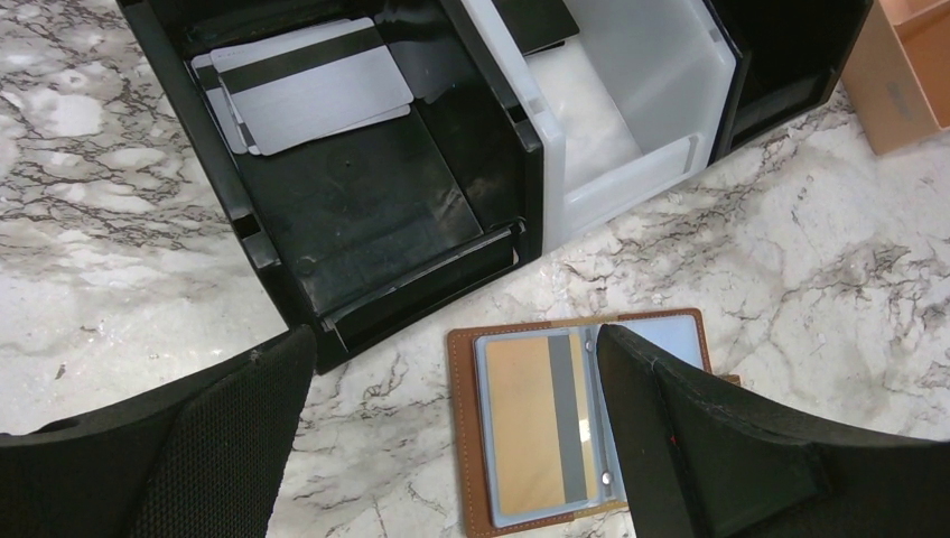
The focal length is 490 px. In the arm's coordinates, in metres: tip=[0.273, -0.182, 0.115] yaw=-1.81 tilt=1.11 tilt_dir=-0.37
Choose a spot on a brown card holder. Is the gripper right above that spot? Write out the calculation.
Brown card holder: pixel (463, 374)
Going straight down, the gripper lands at: (407, 353)
Offset right in the picture ≈ 0.028 m
Offset up in the picture ≈ -0.011 m
Picture right, in the arm's axes = (cos(yaw), sin(yaw)) = (cos(-1.81), sin(-1.81)) = (-0.237, -0.972)
Picture up, in the arm's axes = (-sin(yaw), cos(yaw)) = (0.972, -0.237)
Move = offset right × picture right + offset up × picture up = 0.028 × (-0.237, -0.972) + (-0.011) × (0.972, -0.237) = (-0.017, -0.025) m
New position = tip + move = (0.273, -0.182) + (-0.017, -0.025) = (0.256, -0.207) m
Distance to move = √((-0.017)² + (-0.025)²) = 0.030 m
Lined up (within 0.02 m)? 0.030 ≥ 0.02, so no
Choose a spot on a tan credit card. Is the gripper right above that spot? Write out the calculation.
Tan credit card: pixel (546, 471)
Going straight down, the gripper lands at: (407, 353)
Offset right in the picture ≈ 0.071 m
Offset up in the picture ≈ -0.059 m
Picture right, in the arm's axes = (cos(yaw), sin(yaw)) = (cos(-1.81), sin(-1.81)) = (-0.237, -0.972)
Picture up, in the arm's axes = (-sin(yaw), cos(yaw)) = (0.972, -0.237)
Move = offset right × picture right + offset up × picture up = 0.071 × (-0.237, -0.972) + (-0.059) × (0.972, -0.237) = (-0.074, -0.055) m
New position = tip + move = (0.273, -0.182) + (-0.074, -0.055) = (0.199, -0.237) m
Distance to move = √((-0.074)² + (-0.055)²) = 0.092 m
Lined up (within 0.02 m)? 0.092 ≥ 0.02, so no
